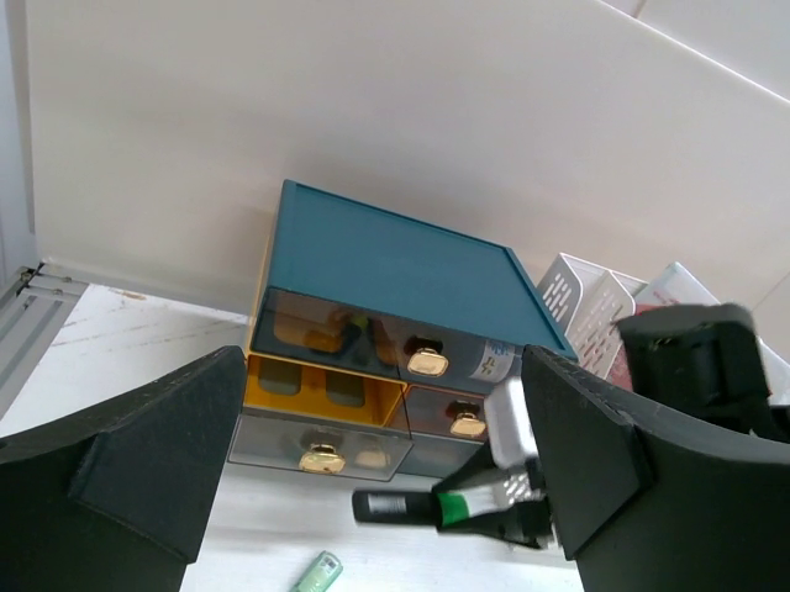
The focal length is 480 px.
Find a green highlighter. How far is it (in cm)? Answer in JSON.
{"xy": [325, 570], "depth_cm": 45.5}
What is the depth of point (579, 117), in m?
0.641
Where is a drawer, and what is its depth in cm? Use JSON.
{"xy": [372, 290], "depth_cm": 46.2}
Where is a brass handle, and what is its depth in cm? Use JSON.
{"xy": [322, 459], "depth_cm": 42.1}
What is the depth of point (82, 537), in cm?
7.4
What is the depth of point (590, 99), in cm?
62.8
